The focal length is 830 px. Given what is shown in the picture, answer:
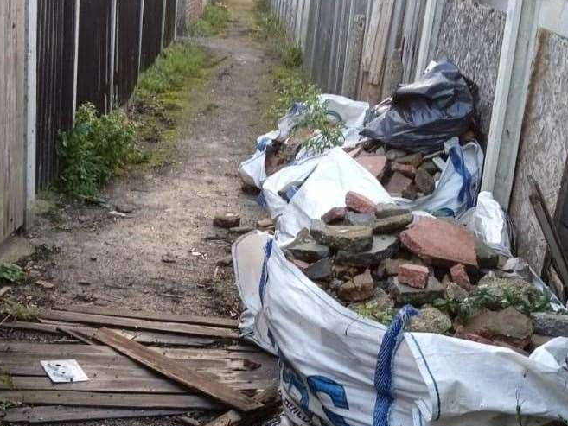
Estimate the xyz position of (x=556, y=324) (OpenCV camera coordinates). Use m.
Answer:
(1.02, 0.42, 3.11)

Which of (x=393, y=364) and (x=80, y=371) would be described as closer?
(x=393, y=364)

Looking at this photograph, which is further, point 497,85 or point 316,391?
point 497,85

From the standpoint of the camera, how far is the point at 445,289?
343cm

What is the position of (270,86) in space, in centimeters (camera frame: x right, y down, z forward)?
(-20, -183, 1207)

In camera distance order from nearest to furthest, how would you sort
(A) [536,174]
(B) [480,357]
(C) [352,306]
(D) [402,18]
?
(B) [480,357] → (C) [352,306] → (A) [536,174] → (D) [402,18]

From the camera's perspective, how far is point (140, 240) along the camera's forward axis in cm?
572

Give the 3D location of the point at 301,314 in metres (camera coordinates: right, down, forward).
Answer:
(0.07, 0.39, 3.15)

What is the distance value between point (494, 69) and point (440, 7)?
1.53 m

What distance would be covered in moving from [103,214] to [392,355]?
3743mm

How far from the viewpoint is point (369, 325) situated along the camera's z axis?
9.57 ft

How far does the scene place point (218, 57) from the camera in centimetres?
1429

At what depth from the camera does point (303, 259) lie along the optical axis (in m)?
3.76

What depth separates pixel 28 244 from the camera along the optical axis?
5.33 m

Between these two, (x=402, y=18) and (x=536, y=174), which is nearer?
(x=536, y=174)

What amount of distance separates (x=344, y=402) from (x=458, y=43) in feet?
12.2

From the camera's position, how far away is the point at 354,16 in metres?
8.83

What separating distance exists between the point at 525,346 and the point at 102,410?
179 centimetres

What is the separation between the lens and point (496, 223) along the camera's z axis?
14.4 feet

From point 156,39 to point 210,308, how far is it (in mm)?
7598

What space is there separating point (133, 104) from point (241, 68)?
421 cm

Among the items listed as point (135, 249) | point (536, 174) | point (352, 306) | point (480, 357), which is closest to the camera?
point (480, 357)

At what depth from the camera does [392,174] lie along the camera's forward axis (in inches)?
217
